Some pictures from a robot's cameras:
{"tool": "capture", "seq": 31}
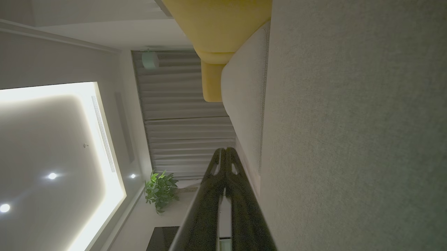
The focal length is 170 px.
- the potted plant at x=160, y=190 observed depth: 11 feet
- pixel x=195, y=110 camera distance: 12 feet
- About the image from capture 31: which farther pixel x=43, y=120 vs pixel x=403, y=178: pixel x=43, y=120
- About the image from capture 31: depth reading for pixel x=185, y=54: 11 feet
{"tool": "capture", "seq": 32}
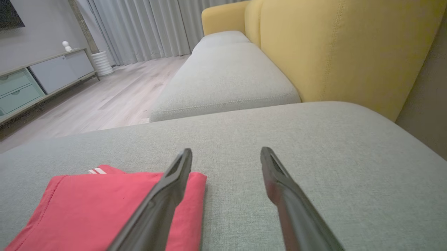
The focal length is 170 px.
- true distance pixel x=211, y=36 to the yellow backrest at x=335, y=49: 7 feet
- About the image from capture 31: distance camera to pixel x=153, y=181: 12 feet
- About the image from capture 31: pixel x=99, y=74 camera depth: 9 feet
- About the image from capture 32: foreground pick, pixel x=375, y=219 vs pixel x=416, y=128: pixel x=375, y=219
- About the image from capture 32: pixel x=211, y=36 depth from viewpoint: 7 feet
